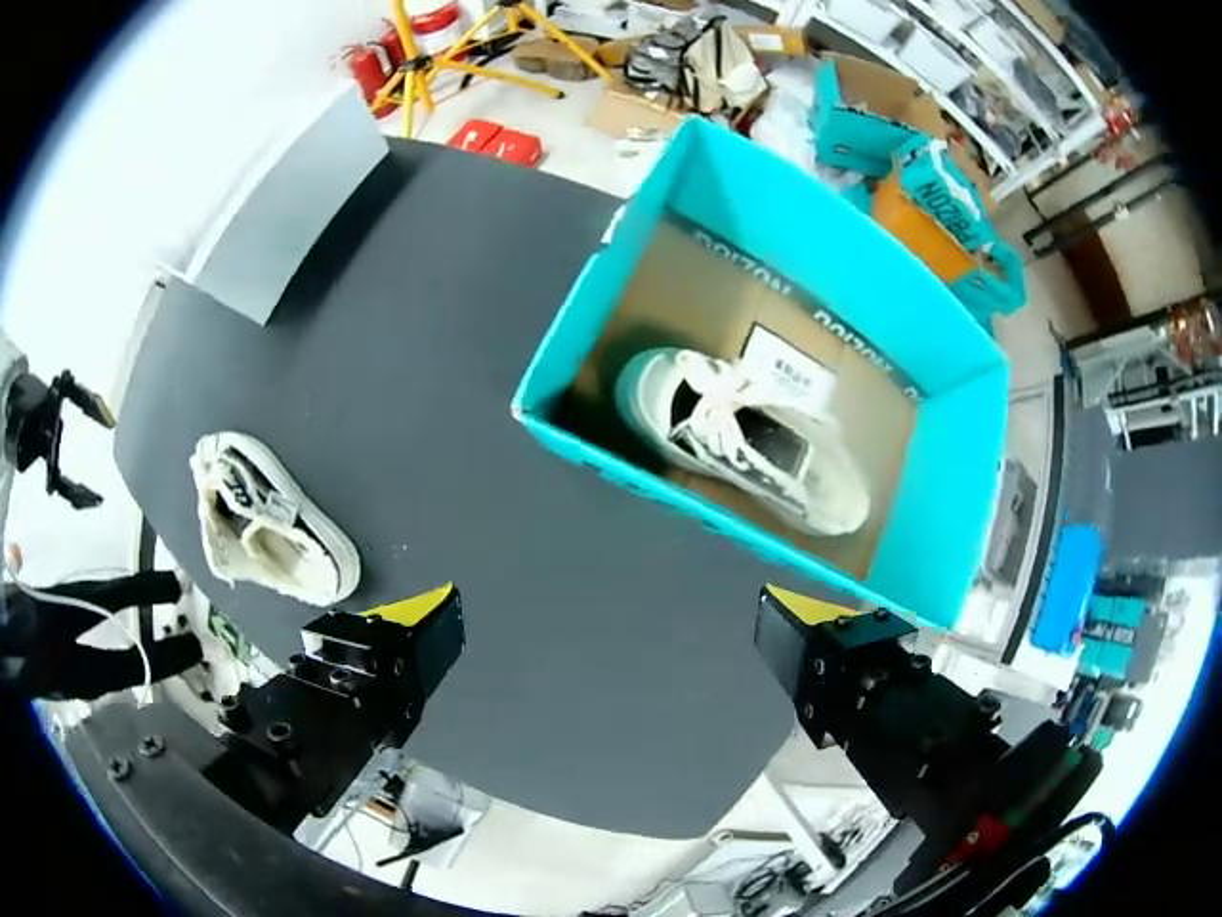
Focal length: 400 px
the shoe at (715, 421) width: 83 mm
